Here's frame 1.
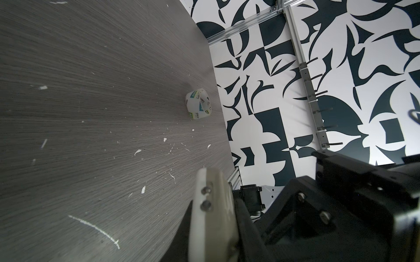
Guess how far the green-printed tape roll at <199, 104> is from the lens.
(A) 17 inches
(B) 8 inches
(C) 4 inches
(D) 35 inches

(A)

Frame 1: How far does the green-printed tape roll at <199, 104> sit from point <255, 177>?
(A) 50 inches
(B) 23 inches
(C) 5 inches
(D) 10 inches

(B)

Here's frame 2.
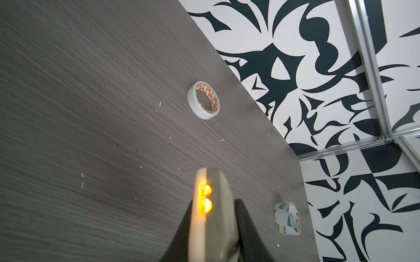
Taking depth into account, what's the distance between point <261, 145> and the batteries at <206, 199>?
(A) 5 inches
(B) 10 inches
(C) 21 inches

(C)

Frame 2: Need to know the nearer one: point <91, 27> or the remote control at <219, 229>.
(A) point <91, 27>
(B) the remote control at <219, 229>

(B)

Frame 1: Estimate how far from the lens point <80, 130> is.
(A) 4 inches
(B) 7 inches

(B)

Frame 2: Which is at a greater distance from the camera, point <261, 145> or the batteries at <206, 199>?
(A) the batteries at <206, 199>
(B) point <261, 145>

(B)

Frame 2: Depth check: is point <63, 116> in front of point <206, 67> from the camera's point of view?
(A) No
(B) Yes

(B)

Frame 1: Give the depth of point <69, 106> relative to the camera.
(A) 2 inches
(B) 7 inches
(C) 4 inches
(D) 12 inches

(B)

